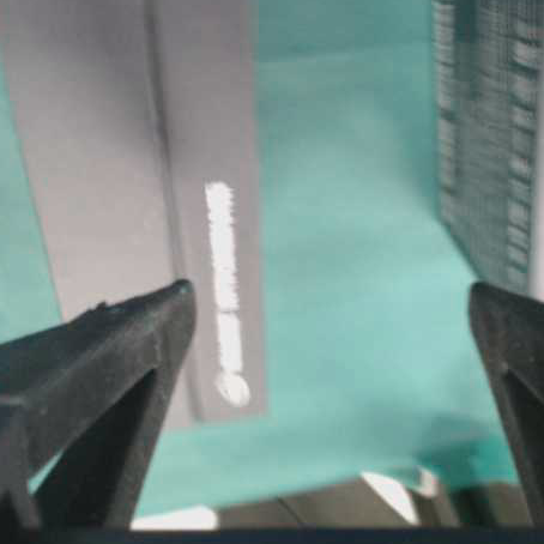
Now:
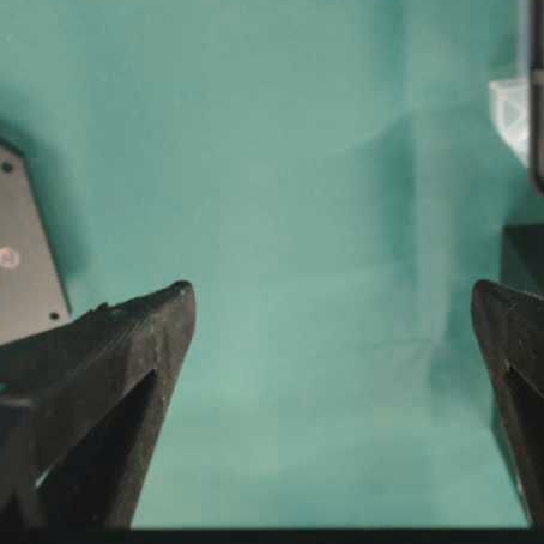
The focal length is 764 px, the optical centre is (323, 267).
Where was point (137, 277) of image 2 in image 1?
out of view
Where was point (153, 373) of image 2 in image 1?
on the gripper
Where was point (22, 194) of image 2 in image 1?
out of view
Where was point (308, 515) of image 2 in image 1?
out of view
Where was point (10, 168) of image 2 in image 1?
out of view
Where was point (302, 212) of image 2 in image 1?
out of view
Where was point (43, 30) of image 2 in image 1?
out of view
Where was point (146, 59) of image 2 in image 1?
out of view
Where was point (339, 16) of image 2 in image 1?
out of view
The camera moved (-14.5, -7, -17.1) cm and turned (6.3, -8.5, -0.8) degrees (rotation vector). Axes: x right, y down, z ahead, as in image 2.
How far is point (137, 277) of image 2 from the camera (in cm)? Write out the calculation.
Match in image 1: out of view, so can't triangulate
Depth ≈ 40.0 cm
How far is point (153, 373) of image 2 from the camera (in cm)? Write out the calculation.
Match in image 1: it moves with the camera, so can't triangulate
Depth ≈ 14.4 cm
